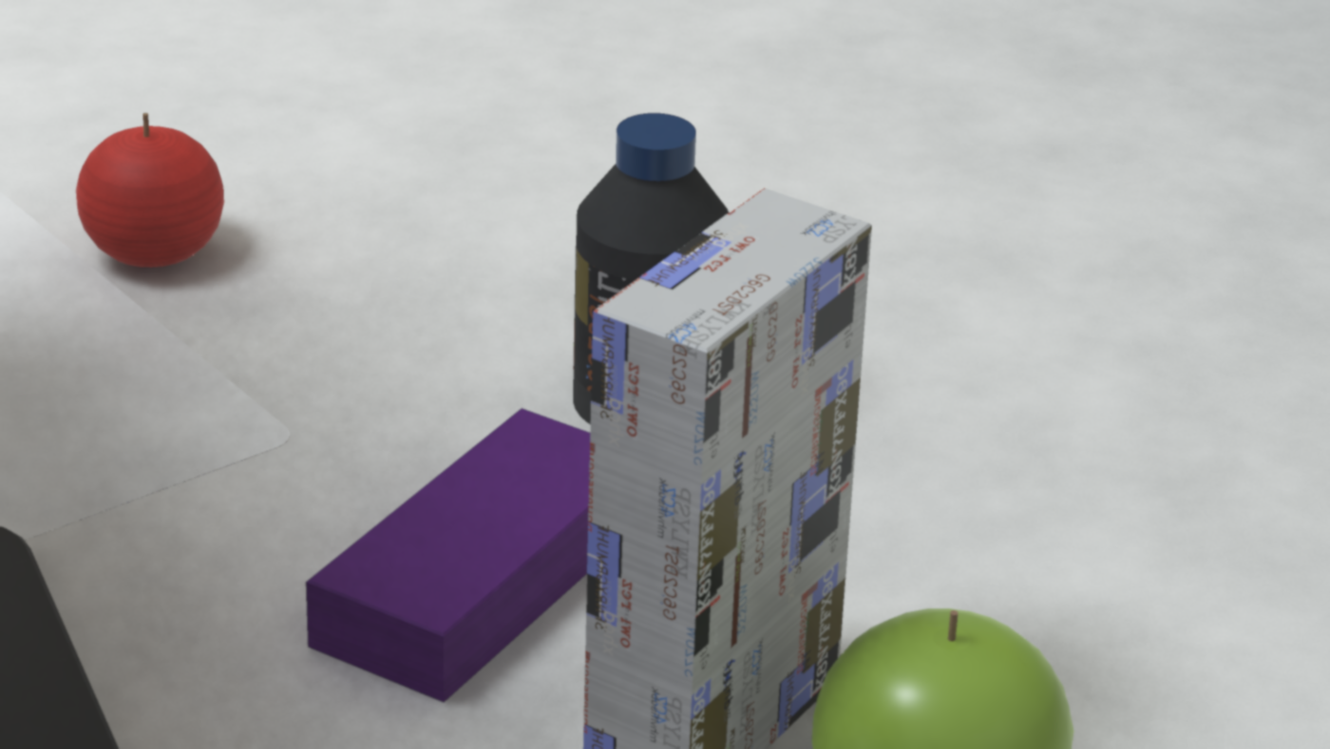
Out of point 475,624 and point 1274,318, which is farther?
point 1274,318

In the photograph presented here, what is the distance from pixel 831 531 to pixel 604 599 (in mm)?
91

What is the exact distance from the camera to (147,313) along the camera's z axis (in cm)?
130.7

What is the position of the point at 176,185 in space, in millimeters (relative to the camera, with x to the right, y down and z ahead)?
(-198, -76, 1306)

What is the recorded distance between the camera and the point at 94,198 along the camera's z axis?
1309 millimetres

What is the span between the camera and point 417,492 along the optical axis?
3.774ft

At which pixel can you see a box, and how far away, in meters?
[461, 561], 1.115 meters

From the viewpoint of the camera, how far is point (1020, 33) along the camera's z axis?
1557 millimetres

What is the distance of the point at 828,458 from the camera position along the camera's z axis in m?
1.046

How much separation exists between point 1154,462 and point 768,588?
0.836 feet

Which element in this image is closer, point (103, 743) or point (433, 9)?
point (103, 743)

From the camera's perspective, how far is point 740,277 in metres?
0.985

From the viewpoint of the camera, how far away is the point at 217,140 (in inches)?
56.58

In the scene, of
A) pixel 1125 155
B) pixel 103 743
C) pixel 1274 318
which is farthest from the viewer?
pixel 1125 155

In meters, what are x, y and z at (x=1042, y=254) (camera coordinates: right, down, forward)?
(0.161, -0.051, 1.373)

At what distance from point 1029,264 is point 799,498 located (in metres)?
0.358

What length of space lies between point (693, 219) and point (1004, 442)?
0.153 m

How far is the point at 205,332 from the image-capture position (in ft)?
4.253
